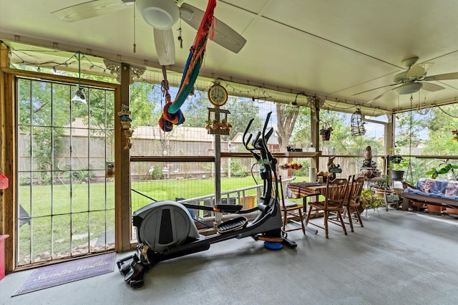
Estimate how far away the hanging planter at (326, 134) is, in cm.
440.6
